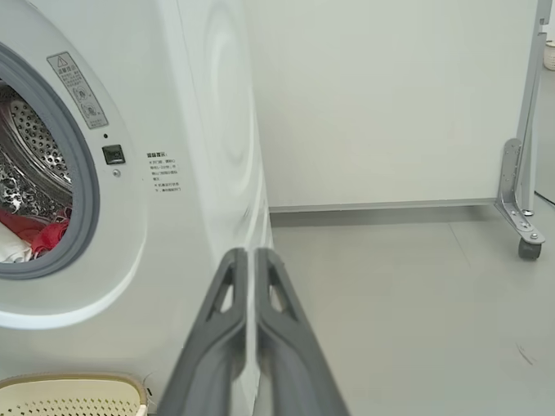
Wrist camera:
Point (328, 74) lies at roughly 837 mm from the camera.
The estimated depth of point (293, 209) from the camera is 975 mm.
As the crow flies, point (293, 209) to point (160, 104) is 667 mm.
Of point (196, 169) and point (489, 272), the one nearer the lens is point (196, 169).
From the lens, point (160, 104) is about 327 mm away.
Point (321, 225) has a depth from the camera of 991 mm.
